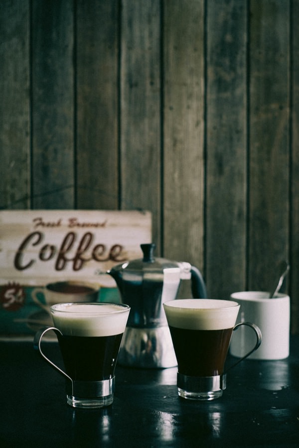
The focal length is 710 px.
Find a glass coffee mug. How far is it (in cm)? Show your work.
Position in the image: (87, 349)
Opposite edges: (85, 302), (88, 407)
Size in the image = sqrt((88 - 85)**2 + (407 - 302)**2) = 105 px
Actual size ~ 12.2 cm
Depth = focal length * actual size / size in the image = 710 * 12.2 / 105 = 82.5 cm
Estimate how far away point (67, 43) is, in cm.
118.7
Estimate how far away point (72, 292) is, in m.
1.16
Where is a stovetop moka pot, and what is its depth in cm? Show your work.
Position in the image: (149, 307)
Opposite edges: (142, 366), (154, 245)
Size in the image = sqrt((154 - 142)**2 + (366 - 245)**2) = 122 px
Actual size ~ 17.0 cm
Depth = focal length * actual size / size in the image = 710 * 17.0 / 122 = 98.9 cm
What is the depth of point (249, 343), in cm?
103.1
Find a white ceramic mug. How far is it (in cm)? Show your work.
Position in the image: (266, 323)
Opposite edges: (259, 291), (266, 359)
Size in the image = sqrt((266 - 259)**2 + (359 - 291)**2) = 68 px
Actual size ~ 9.8 cm
Depth = focal length * actual size / size in the image = 710 * 9.8 / 68 = 102.3 cm
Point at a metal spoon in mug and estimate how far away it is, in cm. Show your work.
Position in the image: (283, 275)
Opposite edges: (271, 298), (287, 261)
Size in the image = sqrt((287 - 271)**2 + (298 - 261)**2) = 40 px
Actual size ~ 6.1 cm
Depth = focal length * actual size / size in the image = 710 * 6.1 / 40 = 108.3 cm
